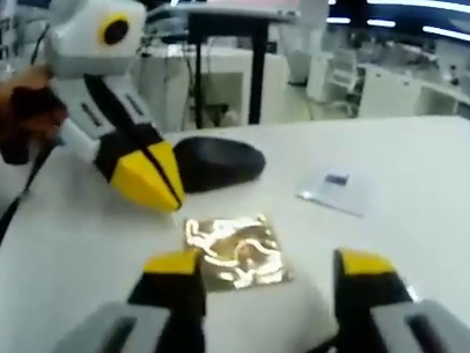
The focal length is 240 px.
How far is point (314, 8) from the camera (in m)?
4.004
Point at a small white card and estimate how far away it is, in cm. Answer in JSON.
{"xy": [340, 190], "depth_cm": 23.8}
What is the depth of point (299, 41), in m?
4.065
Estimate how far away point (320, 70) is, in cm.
341.9
